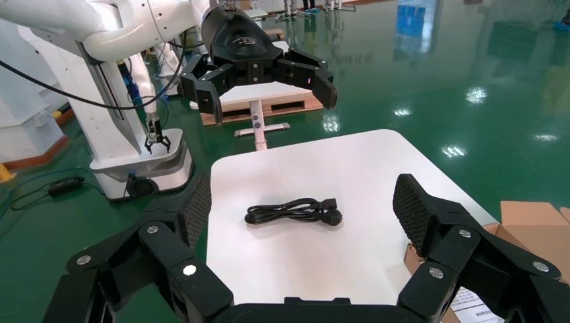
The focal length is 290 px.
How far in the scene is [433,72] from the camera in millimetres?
2958

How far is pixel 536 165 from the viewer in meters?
1.691

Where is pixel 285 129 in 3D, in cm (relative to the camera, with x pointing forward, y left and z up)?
(230.4, 1.3, 27.5)

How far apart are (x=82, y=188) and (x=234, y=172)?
1.785 m

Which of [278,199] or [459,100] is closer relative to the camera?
[278,199]

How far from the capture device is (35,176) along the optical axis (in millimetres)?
2185

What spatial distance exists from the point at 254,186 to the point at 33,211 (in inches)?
75.74

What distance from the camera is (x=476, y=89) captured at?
2.573 metres

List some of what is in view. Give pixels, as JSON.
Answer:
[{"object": "cable", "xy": [289, 213]}]

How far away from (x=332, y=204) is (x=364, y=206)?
8.5 cm

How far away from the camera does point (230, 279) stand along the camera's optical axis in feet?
1.720

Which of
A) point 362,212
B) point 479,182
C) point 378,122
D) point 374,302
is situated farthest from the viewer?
point 378,122

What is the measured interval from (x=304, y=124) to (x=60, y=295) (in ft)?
7.616

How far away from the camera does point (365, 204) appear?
0.668m

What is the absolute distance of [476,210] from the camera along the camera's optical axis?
1.987ft

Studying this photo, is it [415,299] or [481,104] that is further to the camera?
[481,104]

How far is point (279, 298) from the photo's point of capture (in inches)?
19.37

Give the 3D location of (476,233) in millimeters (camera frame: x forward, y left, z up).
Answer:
(100, -65, -23)
